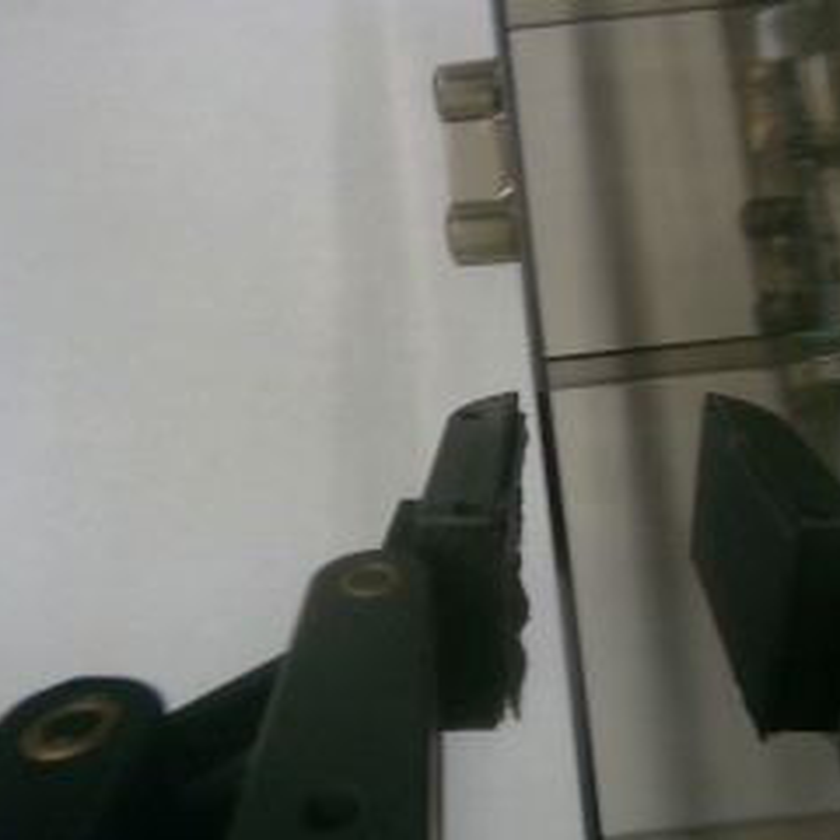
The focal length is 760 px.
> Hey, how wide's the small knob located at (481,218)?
0.010m.
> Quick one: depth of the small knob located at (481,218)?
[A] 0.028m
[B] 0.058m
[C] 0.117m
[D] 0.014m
[C]
